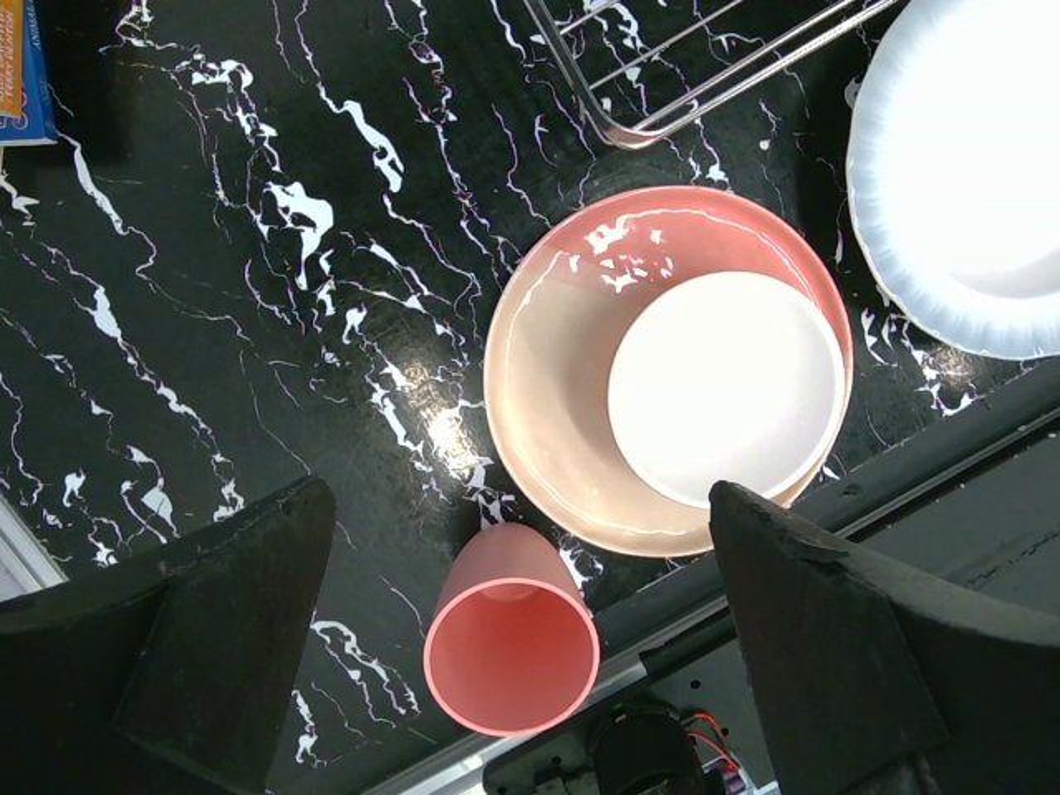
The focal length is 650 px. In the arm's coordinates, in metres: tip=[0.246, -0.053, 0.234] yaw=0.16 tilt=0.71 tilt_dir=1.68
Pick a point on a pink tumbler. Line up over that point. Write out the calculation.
Pink tumbler: at (514, 646)
Going straight down, the gripper lands at: (509, 379)
Error right in the picture ≈ 0.003 m
Error up in the picture ≈ -0.133 m
Picture right, in the arm's axes = (cos(yaw), sin(yaw)) = (cos(0.16), sin(0.16)) = (0.987, 0.159)
Picture up, in the arm's axes = (-sin(yaw), cos(yaw)) = (-0.159, 0.987)
Move = error right × picture right + error up × picture up = 0.003 × (0.987, 0.159) + (-0.133) × (-0.159, 0.987) = (0.024, -0.131) m
New position = tip + move = (0.246, -0.053) + (0.024, -0.131) = (0.270, -0.184) m
Distance to move = √(0.024² + (-0.131)²) = 0.133 m
Lined up already (within 0.02 m)? 0.133 ≥ 0.02, so no
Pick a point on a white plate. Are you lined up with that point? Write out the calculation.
White plate: at (954, 133)
Going straight down, the gripper lands at: (509, 379)
Error right in the picture ≈ 0.233 m
Error up in the picture ≈ 0.136 m
Picture right, in the arm's axes = (cos(yaw), sin(yaw)) = (cos(0.16), sin(0.16)) = (0.987, 0.159)
Picture up, in the arm's axes = (-sin(yaw), cos(yaw)) = (-0.159, 0.987)
Move = error right × picture right + error up × picture up = 0.233 × (0.987, 0.159) + 0.136 × (-0.159, 0.987) = (0.208, 0.171) m
New position = tip + move = (0.246, -0.053) + (0.208, 0.171) = (0.454, 0.118) m
Distance to move = √(0.208² + 0.171²) = 0.269 m
Lined up (within 0.02 m)? 0.269 ≥ 0.02, so no
